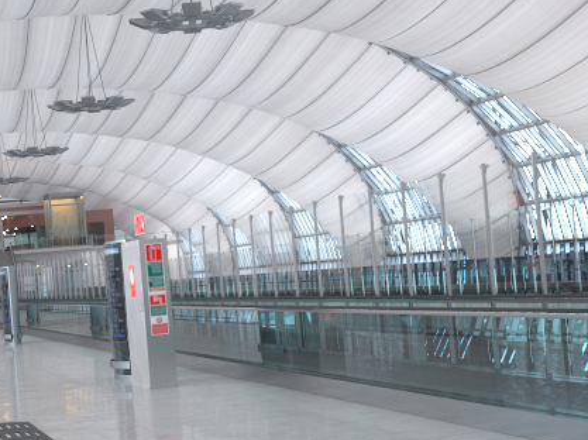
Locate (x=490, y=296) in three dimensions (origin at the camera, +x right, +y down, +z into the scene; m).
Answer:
(1.87, 0.74, 12.08)

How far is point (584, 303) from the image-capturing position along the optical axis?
10.6 m

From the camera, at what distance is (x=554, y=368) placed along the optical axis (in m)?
8.71

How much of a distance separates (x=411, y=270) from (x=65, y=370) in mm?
7258

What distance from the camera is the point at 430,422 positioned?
1015cm

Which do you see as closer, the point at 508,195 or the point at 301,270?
the point at 508,195

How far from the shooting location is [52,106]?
56125 mm

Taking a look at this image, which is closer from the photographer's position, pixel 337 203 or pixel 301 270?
pixel 337 203

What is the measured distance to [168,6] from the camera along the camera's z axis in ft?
162

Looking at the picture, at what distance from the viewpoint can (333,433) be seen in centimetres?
990

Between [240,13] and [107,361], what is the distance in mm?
20787

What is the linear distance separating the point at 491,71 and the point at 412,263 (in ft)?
131

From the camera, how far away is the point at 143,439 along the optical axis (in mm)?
10404

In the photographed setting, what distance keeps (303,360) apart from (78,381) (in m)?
4.71

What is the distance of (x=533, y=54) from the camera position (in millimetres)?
50877

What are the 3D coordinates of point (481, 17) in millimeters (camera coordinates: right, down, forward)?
(7256, -7855, 49323)

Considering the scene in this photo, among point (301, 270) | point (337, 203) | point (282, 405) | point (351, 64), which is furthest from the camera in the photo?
point (351, 64)

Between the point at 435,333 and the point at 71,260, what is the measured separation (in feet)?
89.9

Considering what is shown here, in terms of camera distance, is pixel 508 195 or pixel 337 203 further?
pixel 337 203

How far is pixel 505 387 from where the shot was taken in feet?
30.8

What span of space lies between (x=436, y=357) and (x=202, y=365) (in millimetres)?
7167

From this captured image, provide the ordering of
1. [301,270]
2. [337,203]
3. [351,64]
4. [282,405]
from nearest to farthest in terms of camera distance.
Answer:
[282,405]
[337,203]
[301,270]
[351,64]

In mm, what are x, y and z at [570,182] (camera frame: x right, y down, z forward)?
(2424, -326, 11189)
